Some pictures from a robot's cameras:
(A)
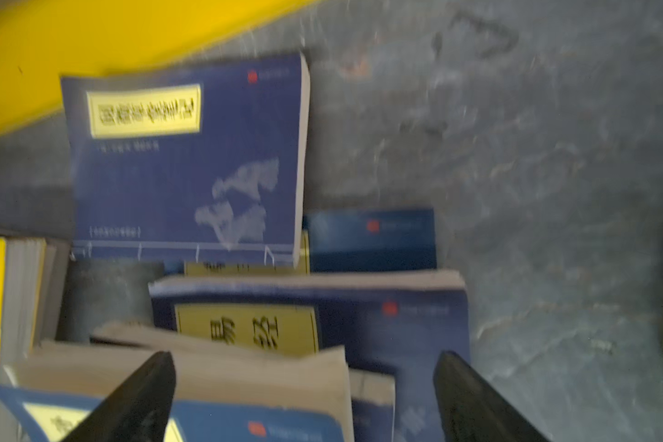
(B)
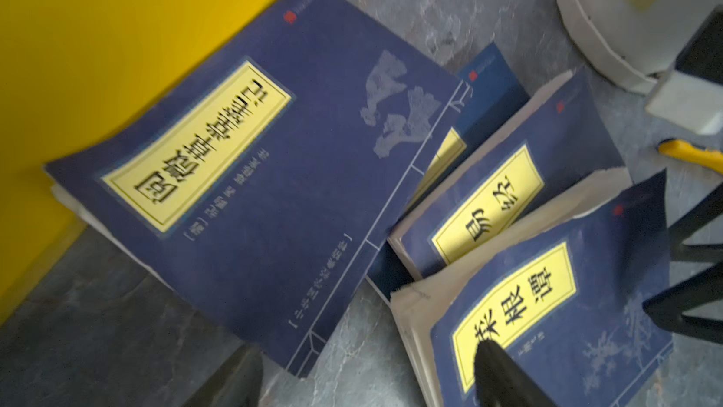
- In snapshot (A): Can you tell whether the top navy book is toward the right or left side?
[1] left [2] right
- 1
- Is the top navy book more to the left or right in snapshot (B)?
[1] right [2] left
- 2
